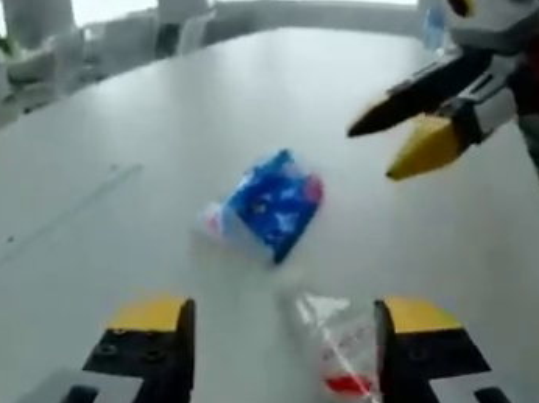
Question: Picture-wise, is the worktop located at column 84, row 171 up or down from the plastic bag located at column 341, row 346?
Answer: Up

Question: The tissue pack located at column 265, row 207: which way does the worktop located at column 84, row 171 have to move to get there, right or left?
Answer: Right

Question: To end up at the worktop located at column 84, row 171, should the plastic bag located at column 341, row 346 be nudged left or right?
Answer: Left

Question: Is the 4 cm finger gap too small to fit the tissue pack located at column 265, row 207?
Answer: Yes

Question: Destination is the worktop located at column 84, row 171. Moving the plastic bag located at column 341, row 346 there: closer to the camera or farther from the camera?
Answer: Farther

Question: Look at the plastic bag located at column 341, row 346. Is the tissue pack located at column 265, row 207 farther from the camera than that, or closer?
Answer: Farther

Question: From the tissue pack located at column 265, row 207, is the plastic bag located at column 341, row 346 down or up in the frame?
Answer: Down

